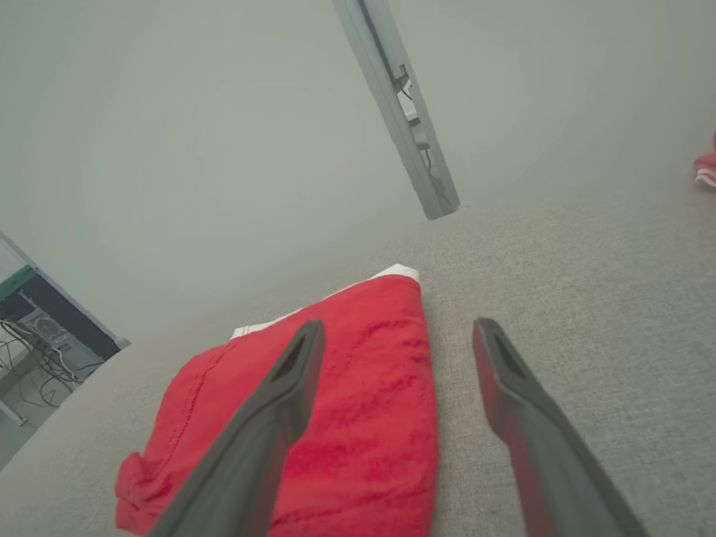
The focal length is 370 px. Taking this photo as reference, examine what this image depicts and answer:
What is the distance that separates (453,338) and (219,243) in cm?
75.5

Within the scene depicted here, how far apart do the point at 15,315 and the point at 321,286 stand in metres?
1.65

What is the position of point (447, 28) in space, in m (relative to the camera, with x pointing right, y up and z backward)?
(0.138, 0.369, -0.579)

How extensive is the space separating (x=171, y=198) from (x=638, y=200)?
840 millimetres

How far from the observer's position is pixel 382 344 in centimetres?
20.8

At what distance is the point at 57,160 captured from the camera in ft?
2.73

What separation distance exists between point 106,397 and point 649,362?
53.4 centimetres

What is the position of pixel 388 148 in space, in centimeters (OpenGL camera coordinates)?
(5.6, 21.9, -69.3)

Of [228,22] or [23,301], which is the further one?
[23,301]

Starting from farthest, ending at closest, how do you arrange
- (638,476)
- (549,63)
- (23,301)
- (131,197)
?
(23,301) > (131,197) > (549,63) > (638,476)

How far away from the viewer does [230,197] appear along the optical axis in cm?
80.7

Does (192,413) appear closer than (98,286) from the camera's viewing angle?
Yes

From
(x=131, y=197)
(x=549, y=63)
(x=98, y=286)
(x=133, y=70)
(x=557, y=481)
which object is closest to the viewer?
(x=557, y=481)

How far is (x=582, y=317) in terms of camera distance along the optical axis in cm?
19.6

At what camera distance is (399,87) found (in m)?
0.64

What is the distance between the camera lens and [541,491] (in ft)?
0.18

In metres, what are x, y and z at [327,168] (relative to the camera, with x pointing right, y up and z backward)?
(-0.057, 0.190, -0.734)

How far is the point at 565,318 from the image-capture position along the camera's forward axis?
200 mm

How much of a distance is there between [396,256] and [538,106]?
43.3cm

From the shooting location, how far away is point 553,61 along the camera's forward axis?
1.862 feet

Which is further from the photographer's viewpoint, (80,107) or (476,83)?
(80,107)

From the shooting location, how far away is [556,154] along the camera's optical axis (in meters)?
0.64

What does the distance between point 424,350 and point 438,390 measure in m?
0.02
